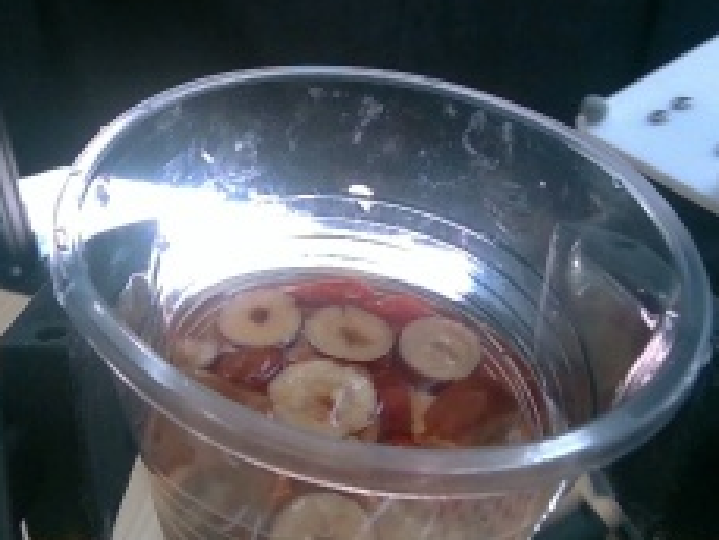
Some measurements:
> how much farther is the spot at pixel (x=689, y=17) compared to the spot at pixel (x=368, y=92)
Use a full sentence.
The difference in camera distance, the spot at pixel (x=689, y=17) minus the spot at pixel (x=368, y=92), is 84.6 cm.
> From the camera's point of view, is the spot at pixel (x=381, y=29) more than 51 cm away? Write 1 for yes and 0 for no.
1
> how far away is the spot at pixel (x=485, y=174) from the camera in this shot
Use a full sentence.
In this image, the depth of the spot at pixel (x=485, y=174) is roughly 13.0 cm.
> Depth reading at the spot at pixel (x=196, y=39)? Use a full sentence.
The depth of the spot at pixel (x=196, y=39) is 122.3 cm.
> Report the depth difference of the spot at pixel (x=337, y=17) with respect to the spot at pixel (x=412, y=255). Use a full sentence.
Relative to the spot at pixel (x=412, y=255), the spot at pixel (x=337, y=17) is further back by 98.6 cm.
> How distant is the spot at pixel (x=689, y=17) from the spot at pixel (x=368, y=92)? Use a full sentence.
The 3D distance between the spot at pixel (x=368, y=92) and the spot at pixel (x=689, y=17) comes to 100.9 cm.
